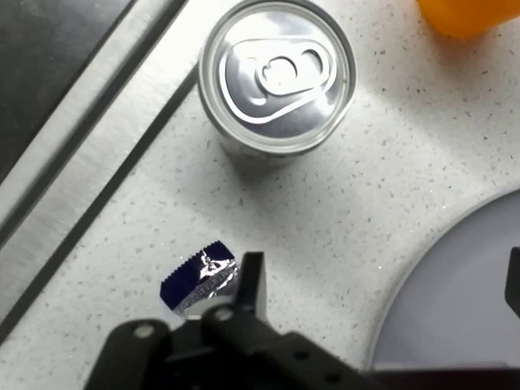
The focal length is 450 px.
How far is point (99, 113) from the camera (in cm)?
24.4
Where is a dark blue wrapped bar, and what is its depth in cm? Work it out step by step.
Position in the image: (198, 277)
Opposite edges: (164, 301), (233, 257)
Span in pixels = √((233 - 164)² + (301 - 257)²) = 82 px
True span ≈ 4.5 cm
Depth = focal length · true span / span in pixels = 450 · 4.5 / 82 = 24.7 cm
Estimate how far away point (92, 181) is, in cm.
24.4
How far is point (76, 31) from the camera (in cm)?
35.7
